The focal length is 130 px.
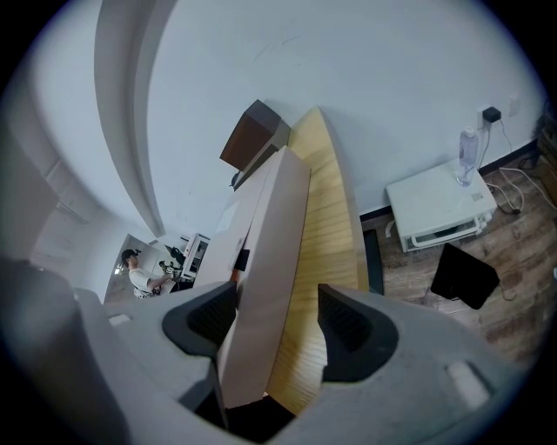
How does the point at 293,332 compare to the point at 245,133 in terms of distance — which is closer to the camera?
the point at 293,332

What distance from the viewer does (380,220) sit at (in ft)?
2.458

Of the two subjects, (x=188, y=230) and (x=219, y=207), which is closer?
(x=219, y=207)

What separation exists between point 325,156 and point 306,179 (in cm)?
4.9

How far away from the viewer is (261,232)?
4.87 inches

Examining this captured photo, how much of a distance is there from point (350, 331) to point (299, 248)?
0.333ft

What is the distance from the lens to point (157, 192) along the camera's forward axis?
3.047ft

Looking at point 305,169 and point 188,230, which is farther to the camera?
point 188,230

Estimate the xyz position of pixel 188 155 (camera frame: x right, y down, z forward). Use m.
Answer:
(-0.459, -0.336, 0.560)

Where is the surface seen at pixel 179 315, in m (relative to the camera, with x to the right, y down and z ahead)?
(-0.042, 0.041, 0.041)

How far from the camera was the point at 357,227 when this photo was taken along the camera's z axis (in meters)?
0.126

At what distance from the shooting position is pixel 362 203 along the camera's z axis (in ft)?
2.260

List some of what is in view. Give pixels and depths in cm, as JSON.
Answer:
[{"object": "folder", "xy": [265, 269], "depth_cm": 11.6}]

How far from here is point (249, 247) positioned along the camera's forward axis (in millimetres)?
131

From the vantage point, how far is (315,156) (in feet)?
0.681

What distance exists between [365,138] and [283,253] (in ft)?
1.693

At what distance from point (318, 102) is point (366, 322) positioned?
0.500 meters

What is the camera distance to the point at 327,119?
344mm
